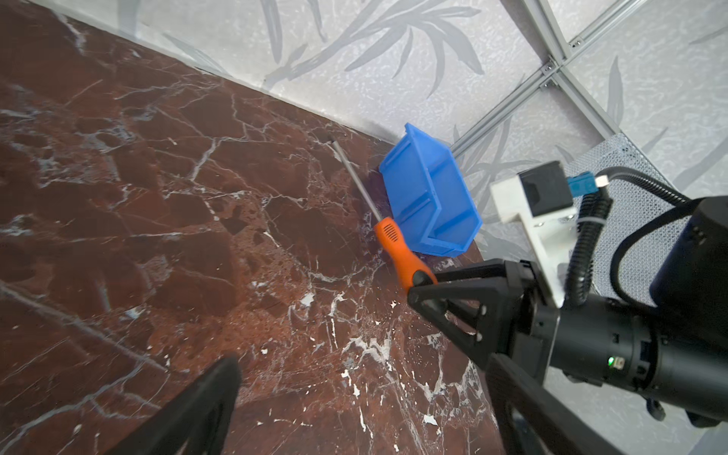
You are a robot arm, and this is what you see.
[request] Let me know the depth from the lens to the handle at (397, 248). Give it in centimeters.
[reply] The camera is 24.3 cm from the handle at (397, 248).
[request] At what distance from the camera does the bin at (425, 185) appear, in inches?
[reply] Around 18.5 in.
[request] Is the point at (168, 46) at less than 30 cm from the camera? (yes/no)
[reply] no
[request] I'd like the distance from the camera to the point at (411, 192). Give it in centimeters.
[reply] It's roughly 50.6 cm from the lens.
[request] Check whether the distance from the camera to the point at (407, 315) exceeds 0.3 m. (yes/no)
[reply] yes
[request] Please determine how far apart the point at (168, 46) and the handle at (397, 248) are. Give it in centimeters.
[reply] Estimated: 47.8 cm.
